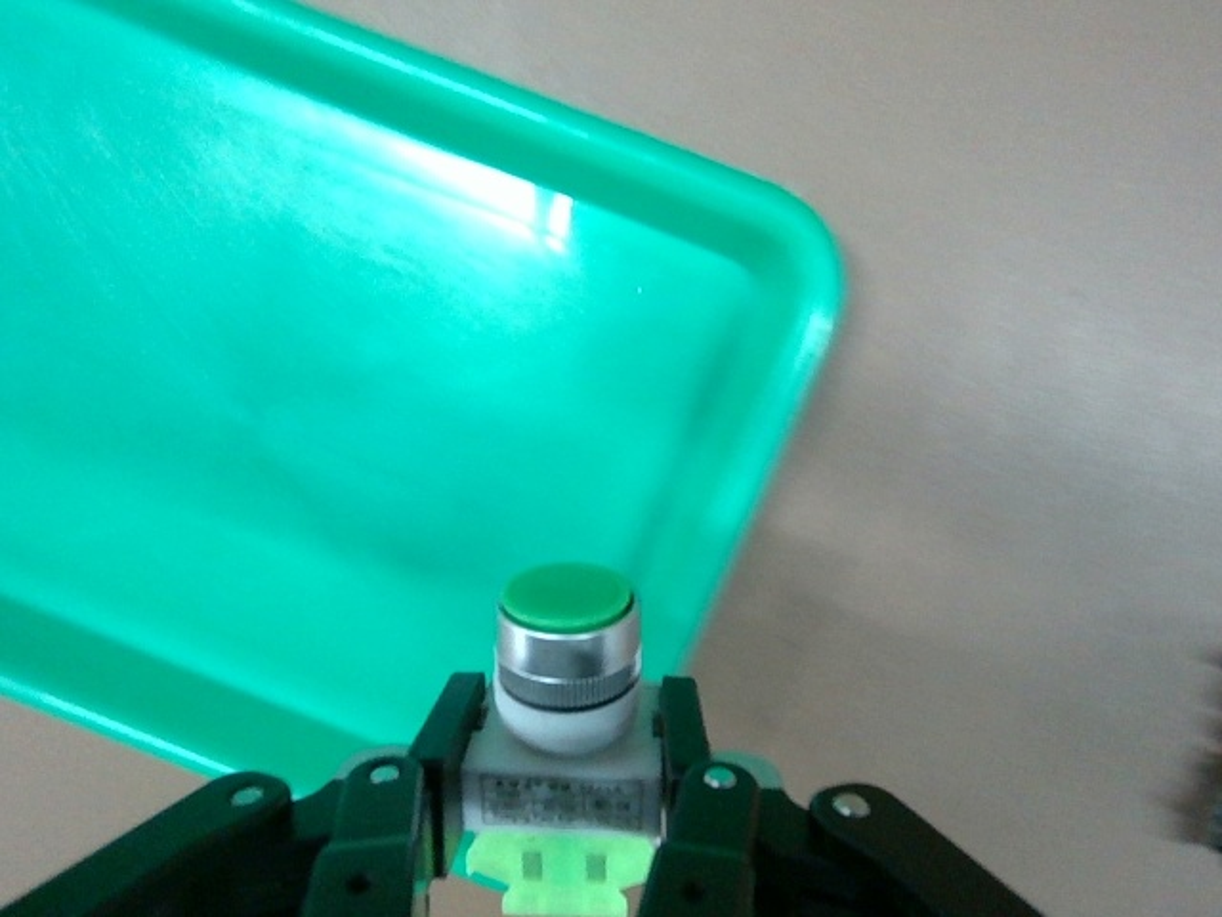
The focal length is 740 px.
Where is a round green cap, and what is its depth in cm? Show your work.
Location: (558, 597)
Edges: (501, 598), (631, 598)
Size in pixels = 631 - 501 = 130 px
True size ≈ 2.5 cm
Distance = focal length × true size / size in pixels = 740 × 2.5 / 130 = 14.2 cm
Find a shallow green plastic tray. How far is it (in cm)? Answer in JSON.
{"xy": [375, 333], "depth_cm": 24.1}
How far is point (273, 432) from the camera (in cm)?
25.3
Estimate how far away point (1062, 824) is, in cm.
26.7
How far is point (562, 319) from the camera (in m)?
0.234
